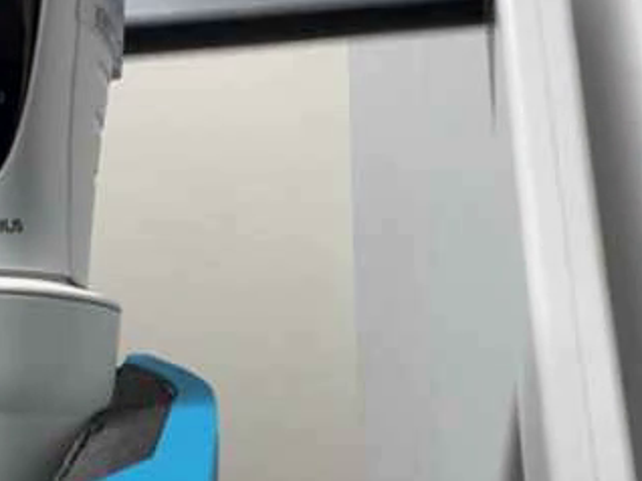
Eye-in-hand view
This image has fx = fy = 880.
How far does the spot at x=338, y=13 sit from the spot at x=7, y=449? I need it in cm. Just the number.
19.9
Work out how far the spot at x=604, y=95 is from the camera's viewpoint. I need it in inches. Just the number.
11.4
